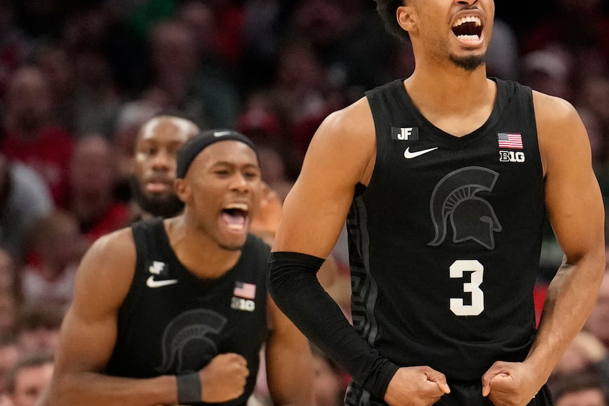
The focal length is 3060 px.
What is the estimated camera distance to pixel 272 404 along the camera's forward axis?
1040cm

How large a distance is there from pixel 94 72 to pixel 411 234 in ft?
48.9

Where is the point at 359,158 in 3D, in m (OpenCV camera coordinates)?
(0.15, -0.12, 8.01)

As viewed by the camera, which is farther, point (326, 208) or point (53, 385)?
point (53, 385)

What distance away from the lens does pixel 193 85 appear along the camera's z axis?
73.3ft

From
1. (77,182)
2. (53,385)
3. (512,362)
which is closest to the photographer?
(512,362)

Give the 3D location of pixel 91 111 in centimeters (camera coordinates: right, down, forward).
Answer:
(-154, -66, 2205)

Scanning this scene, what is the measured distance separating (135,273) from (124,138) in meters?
10.8

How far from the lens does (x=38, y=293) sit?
1893cm

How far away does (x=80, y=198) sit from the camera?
66.4ft

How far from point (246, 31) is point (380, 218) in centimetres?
1595

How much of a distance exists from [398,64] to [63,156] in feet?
8.24

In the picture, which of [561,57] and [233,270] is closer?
[233,270]

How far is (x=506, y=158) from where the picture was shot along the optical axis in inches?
317

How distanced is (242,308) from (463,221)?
6.98 ft

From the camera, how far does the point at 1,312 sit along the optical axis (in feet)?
59.2

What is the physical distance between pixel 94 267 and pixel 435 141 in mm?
2124

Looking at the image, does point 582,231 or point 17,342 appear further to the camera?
point 17,342

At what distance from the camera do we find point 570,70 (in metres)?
22.5

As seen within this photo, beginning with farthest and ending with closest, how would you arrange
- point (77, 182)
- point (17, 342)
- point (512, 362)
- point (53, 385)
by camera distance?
point (77, 182) → point (17, 342) → point (53, 385) → point (512, 362)

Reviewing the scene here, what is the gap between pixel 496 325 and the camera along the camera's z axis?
8022 millimetres

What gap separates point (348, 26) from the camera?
2339cm

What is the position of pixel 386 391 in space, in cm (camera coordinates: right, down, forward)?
(21, 48, 780)
